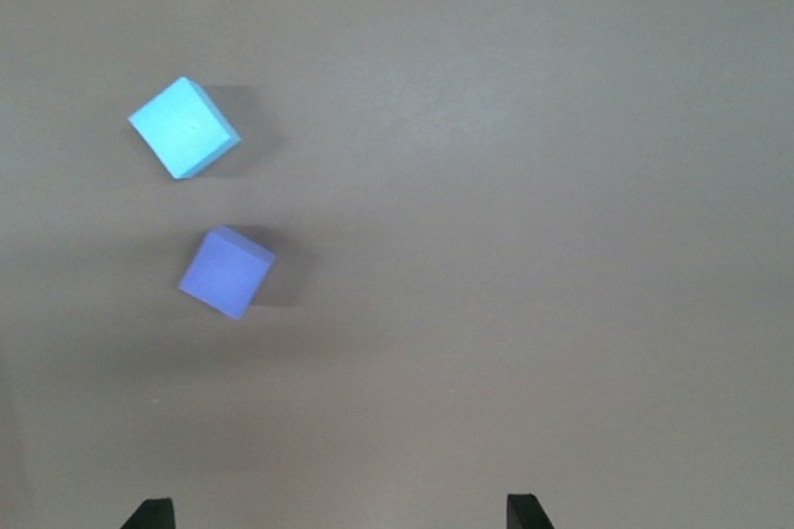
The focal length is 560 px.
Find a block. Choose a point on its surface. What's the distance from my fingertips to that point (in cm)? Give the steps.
Where the fingertips would meet: pixel (341, 503), depth ≈ 16.4 cm
Block: pixel (187, 131), depth ≈ 46.6 cm
Forward = object depth - fingertip depth = 46.6 - 16.4 = 30.2 cm
Right of the fingertips ≈ -14.9 cm
Down from the fingertips ≈ -20.0 cm
Distance = √(forward² + right² + down²) = √(30.2² + (-14.9)² + (-20.0)²) = 39.2 cm
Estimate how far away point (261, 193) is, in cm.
53.9
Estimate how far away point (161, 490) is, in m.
0.61
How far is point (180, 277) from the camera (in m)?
0.55
